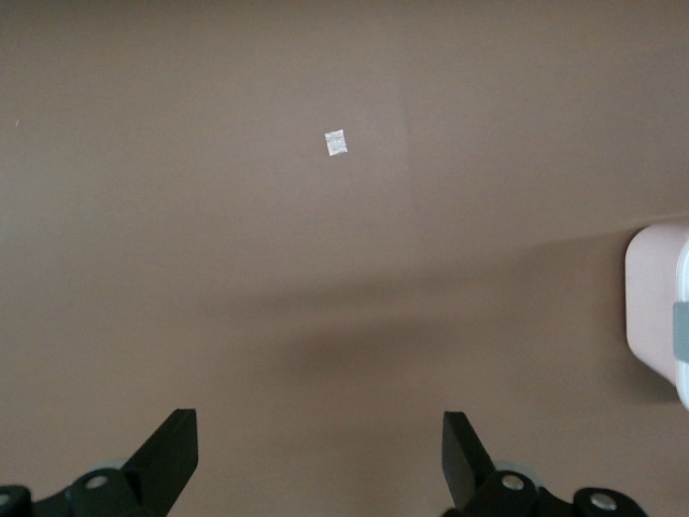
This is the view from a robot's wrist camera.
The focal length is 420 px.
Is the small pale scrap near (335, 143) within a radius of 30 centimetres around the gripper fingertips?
no
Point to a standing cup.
No standing cup in view, so I can't say.
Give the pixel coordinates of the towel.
I can't see the towel here.
